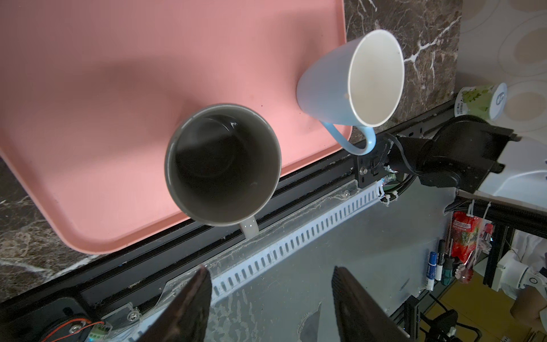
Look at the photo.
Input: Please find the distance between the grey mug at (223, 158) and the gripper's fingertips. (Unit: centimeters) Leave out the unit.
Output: 16.7
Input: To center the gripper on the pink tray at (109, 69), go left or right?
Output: left
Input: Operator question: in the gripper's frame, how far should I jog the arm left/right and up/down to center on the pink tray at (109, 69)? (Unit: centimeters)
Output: left 15.0 / up 8.7
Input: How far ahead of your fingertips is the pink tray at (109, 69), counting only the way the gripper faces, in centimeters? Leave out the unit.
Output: 13.7
